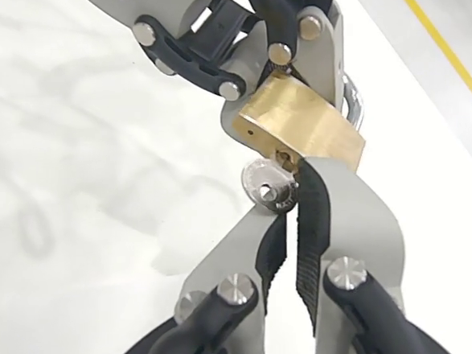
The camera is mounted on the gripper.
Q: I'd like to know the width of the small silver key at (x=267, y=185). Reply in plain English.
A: I'd put it at 18 mm.
